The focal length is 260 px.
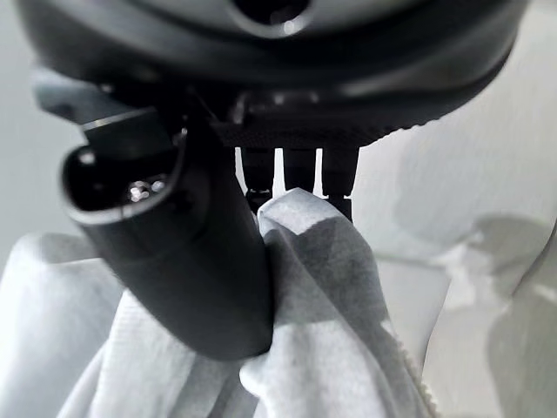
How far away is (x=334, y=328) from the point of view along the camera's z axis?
0.219 ft

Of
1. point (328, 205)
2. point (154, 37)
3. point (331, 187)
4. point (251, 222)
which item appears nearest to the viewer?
point (154, 37)

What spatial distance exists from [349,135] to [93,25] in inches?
2.37

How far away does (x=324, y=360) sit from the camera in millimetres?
63

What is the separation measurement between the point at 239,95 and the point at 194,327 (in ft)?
0.180

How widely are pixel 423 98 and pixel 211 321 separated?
71mm

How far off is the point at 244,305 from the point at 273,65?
5.4cm

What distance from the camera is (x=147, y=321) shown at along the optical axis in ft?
0.237

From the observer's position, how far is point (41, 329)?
85 mm

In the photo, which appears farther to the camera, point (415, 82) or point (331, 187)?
point (331, 187)

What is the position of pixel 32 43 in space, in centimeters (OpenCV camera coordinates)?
(-4.7, -3.3, 4.9)

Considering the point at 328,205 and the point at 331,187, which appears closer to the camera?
the point at 328,205

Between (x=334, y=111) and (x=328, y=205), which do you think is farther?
(x=328, y=205)

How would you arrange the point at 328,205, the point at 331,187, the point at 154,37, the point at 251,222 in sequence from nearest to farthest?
the point at 154,37 < the point at 251,222 < the point at 328,205 < the point at 331,187

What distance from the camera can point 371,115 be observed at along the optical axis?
0.060m

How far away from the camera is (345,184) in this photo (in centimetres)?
12.8

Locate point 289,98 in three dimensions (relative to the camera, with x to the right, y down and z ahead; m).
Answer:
(0.002, -0.024, 0.053)

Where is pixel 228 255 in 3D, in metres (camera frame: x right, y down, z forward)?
(-0.012, 0.009, 0.061)

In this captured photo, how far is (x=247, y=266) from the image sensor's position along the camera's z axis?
66 mm

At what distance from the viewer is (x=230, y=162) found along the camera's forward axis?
0.205 feet

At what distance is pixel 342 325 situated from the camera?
6.7 centimetres

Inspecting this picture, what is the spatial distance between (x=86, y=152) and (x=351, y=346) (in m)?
0.072
